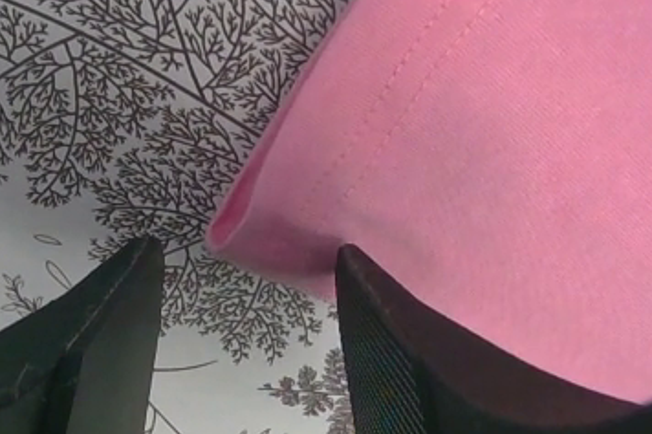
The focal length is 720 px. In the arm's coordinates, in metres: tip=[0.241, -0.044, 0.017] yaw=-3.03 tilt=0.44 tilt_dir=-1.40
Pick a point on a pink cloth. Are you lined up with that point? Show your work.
Pink cloth: pixel (570, 116)
Spot straight below the gripper: (243, 249)
Gap right in the picture ≈ 0.062 m
Gap up in the picture ≈ 0.031 m
Picture right, in the arm's axes = (cos(yaw), sin(yaw)) = (cos(-3.03), sin(-3.03)) = (-0.994, -0.111)
Picture up, in the arm's axes = (-sin(yaw), cos(yaw)) = (0.111, -0.994)
Move = gap right × picture right + gap up × picture up = 0.062 × (-0.994, -0.111) + 0.031 × (0.111, -0.994) = (-0.058, -0.038) m
Goal = tip + move = (0.241, -0.044) + (-0.058, -0.038) = (0.183, -0.082) m
Length of the move = √((-0.058)² + (-0.038)²) = 0.069 m
Lined up (within 0.02 m)? 0.069 ≥ 0.02, so no
